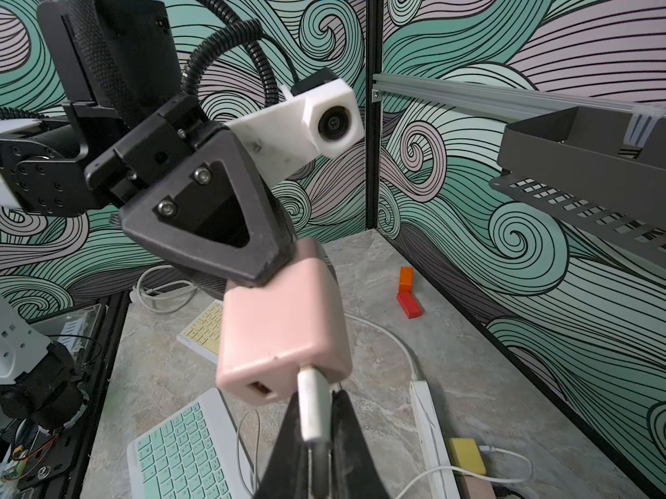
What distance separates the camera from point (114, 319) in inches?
25.74

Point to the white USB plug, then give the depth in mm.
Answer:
(312, 406), 78 mm

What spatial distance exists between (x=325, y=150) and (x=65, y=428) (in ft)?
2.06

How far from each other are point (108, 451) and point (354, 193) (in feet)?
2.57

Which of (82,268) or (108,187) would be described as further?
(82,268)

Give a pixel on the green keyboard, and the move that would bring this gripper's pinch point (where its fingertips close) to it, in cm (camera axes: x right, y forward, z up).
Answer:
[183, 453], offset (-22.9, 33.0, -24.9)

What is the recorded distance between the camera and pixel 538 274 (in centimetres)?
48.3

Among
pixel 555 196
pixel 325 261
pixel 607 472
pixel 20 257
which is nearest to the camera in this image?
pixel 325 261

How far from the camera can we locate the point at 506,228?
0.52 meters

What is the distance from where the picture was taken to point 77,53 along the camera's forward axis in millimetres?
151

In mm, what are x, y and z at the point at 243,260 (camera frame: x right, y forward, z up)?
(-34, 104, -4)

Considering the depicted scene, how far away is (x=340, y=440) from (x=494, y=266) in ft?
1.89

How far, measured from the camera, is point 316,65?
0.67 metres

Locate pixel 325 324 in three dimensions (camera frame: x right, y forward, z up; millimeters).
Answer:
(-3, 90, -22)

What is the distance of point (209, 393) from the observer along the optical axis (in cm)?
50.0

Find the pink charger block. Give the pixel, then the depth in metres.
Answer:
(283, 332), 0.090 metres

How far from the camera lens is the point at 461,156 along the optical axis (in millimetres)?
567

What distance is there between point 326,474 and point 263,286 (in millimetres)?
57

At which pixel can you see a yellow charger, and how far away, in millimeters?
(467, 456), 392 millimeters

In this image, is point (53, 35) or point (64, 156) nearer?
point (53, 35)

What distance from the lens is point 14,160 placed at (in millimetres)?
175
